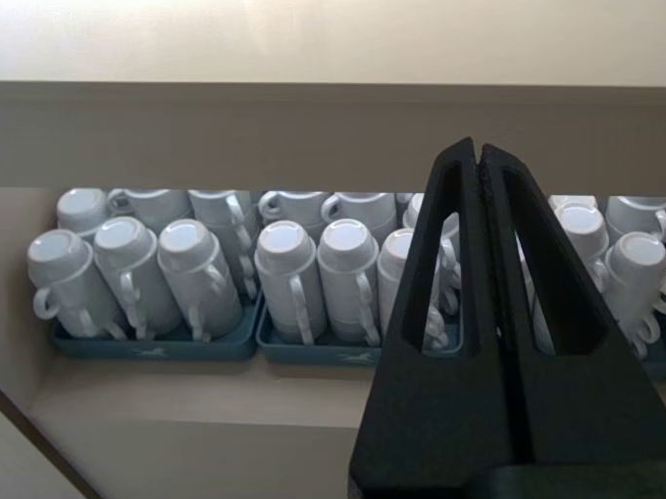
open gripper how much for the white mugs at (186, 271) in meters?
0.074 metres

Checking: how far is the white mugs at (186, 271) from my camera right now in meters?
0.768 metres

